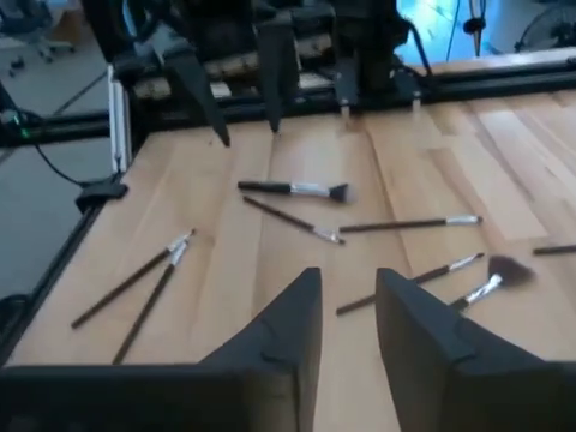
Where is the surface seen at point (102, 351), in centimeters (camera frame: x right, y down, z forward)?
(-14.7, 10.7, 31.7)

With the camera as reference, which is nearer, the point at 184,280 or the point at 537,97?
the point at 184,280

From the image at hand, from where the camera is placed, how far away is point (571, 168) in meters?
0.412

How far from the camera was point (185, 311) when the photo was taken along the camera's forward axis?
1.103 feet

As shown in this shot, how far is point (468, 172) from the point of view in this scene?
0.433 m

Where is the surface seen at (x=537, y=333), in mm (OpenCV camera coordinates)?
(182, 86, 270)

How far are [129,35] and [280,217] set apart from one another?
13.66 inches

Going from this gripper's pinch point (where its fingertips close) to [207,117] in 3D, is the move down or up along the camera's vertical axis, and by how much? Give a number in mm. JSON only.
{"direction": "up", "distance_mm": 94}

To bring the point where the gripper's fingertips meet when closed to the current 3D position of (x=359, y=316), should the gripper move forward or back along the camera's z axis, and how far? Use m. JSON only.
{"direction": "forward", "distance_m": 0.198}

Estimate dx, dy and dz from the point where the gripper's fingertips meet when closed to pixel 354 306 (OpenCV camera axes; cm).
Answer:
(3.6, 5.4, 20.4)

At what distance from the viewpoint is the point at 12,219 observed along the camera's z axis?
2041 mm

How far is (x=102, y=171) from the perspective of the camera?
0.562m

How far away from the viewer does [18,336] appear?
340 millimetres

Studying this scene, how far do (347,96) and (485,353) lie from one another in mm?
561

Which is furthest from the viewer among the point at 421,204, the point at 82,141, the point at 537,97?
the point at 82,141

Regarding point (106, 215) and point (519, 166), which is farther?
point (106, 215)

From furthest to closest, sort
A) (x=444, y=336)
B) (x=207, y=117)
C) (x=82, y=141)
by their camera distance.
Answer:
(x=82, y=141) > (x=207, y=117) > (x=444, y=336)

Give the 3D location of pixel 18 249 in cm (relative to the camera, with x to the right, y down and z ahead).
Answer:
(-121.5, 15.0, 183.5)

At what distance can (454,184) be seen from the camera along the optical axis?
419 millimetres

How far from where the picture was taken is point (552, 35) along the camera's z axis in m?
2.252

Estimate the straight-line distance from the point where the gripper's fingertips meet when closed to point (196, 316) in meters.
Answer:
0.250

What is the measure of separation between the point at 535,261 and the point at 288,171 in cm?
28.6

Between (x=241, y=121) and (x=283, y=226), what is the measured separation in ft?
0.883

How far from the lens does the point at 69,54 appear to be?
13.362 ft

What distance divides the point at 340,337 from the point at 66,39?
4.625 meters

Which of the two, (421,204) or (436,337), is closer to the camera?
(436,337)

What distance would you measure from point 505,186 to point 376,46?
26.8 cm
